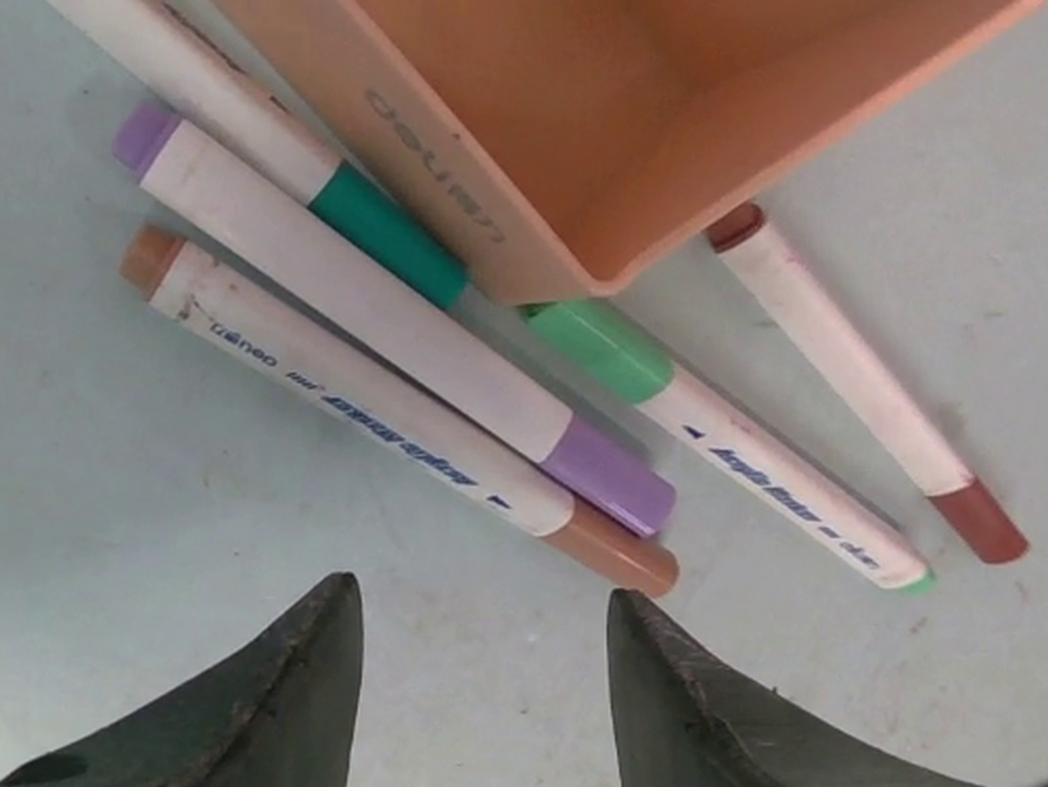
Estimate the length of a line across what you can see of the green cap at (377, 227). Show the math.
True size ≈ 3.0 cm
Edges: (327, 185), (458, 294)
Size in the image = √((458 - 327)² + (294 - 185)²) = 170 px
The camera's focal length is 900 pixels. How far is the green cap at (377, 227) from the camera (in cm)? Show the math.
Depth = focal length × true size / size in the image = 900 × 3.0 / 170 = 15.9 cm
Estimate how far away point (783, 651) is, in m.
0.218
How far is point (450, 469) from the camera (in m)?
0.171
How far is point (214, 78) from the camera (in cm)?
14.3
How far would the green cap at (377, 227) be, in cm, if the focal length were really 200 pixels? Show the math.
Depth = focal length × true size / size in the image = 200 × 3.0 / 170 = 3.5 cm
